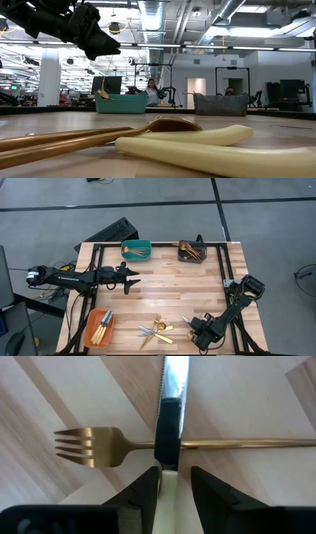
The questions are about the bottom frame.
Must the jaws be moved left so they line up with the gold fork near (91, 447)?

Yes

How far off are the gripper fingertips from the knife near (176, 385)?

55 mm

